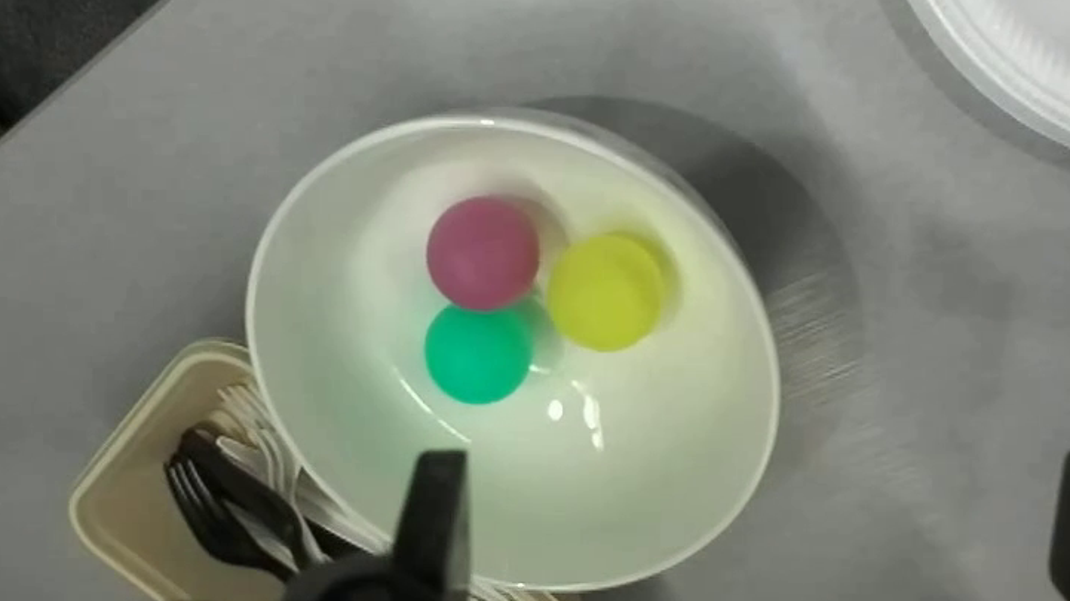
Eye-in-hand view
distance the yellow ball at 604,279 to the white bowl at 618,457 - 8 centimeters
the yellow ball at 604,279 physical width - 4 centimeters
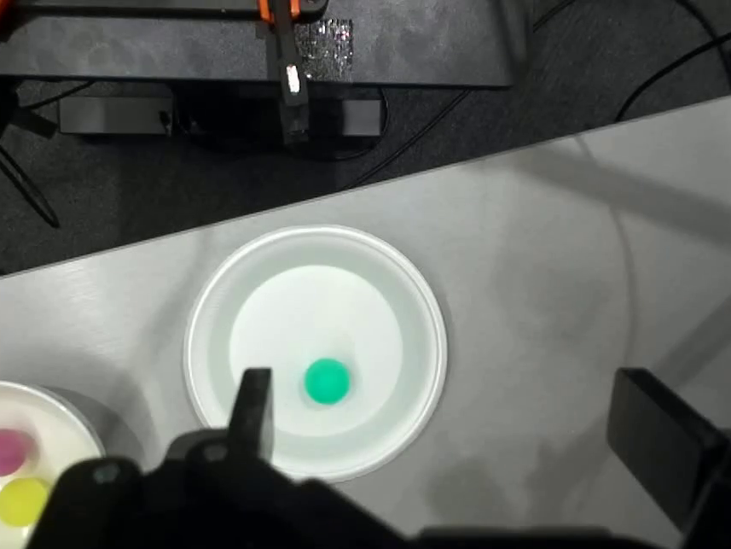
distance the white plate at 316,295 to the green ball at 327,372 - 7 centimeters
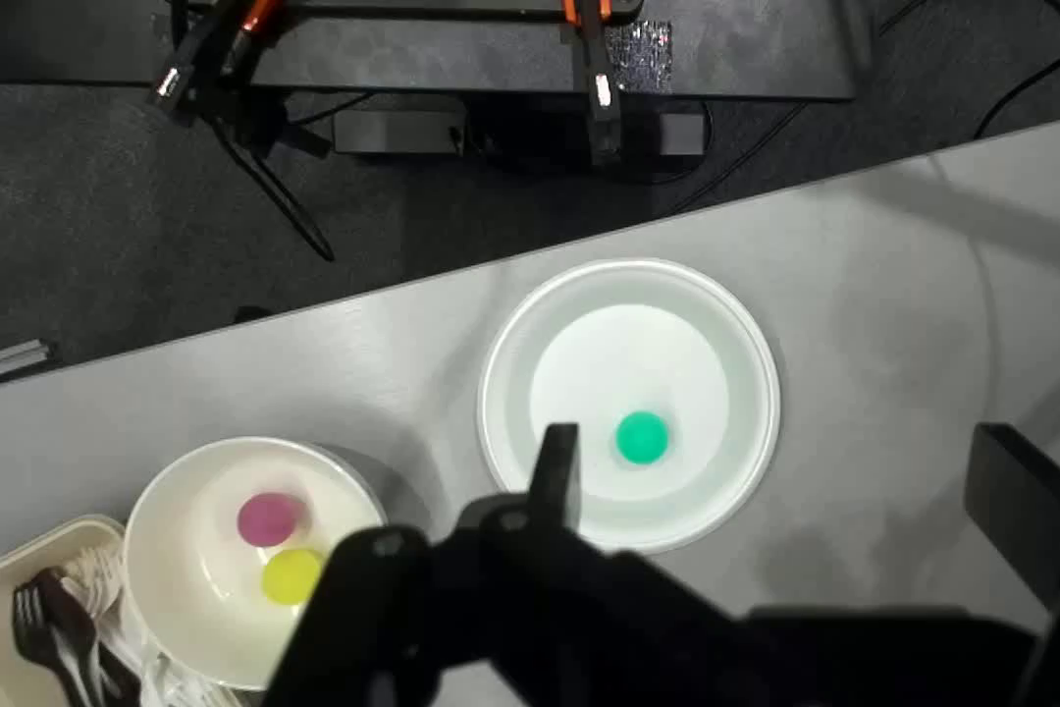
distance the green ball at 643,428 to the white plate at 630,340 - 7 centimeters
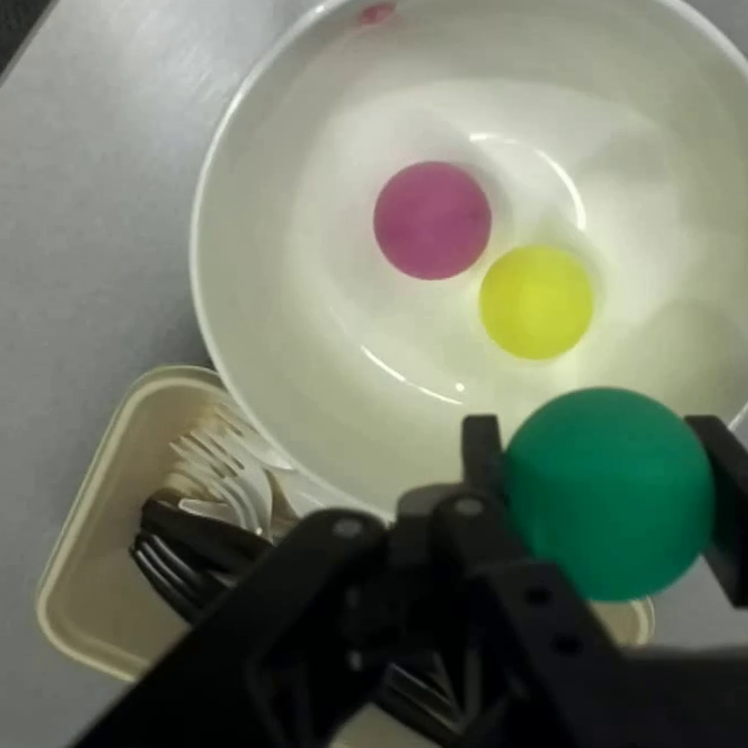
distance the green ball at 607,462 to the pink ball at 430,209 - 14 centimeters
